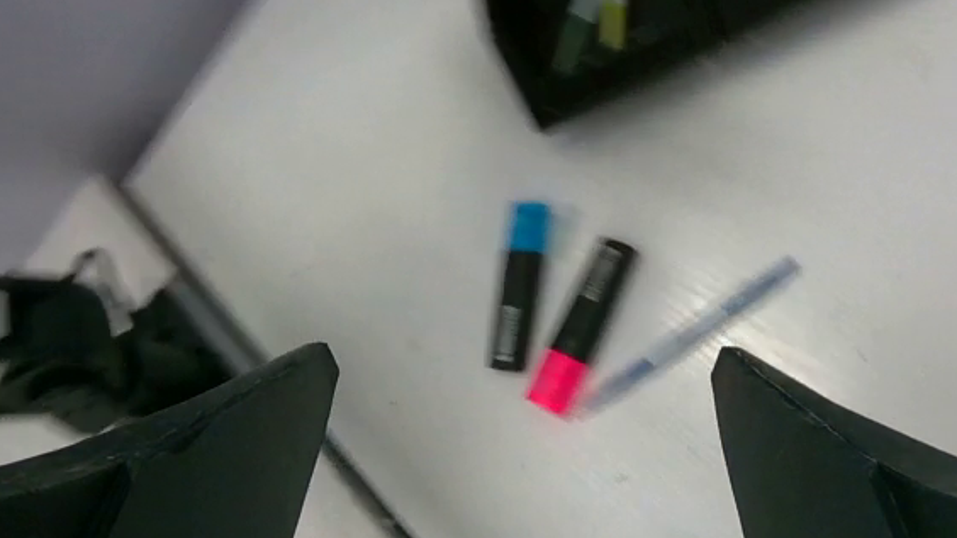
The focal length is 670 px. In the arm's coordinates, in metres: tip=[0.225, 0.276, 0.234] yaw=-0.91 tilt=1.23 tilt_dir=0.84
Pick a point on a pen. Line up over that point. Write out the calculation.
Pen: at (701, 328)
Going straight down, the gripper lands at: (731, 438)
Gap right in the picture ~ -0.012 m
Gap up in the picture ~ 0.058 m
Picture right, in the arm's axes = (cos(yaw), sin(yaw)) = (cos(-0.91), sin(-0.91)) = (0.614, -0.790)
Picture up, in the arm's axes = (-sin(yaw), cos(yaw)) = (0.790, 0.614)
Move = gap right * picture right + gap up * picture up = -0.012 * (0.614, -0.790) + 0.058 * (0.790, 0.614) = (0.038, 0.045) m
Goal = tip + move = (0.225, 0.276) + (0.038, 0.045) = (0.263, 0.321) m
Length of the move = sqrt(0.038**2 + 0.045**2) = 0.059 m
Lined up already (within 0.02 m)? 0.059 >= 0.02, so no
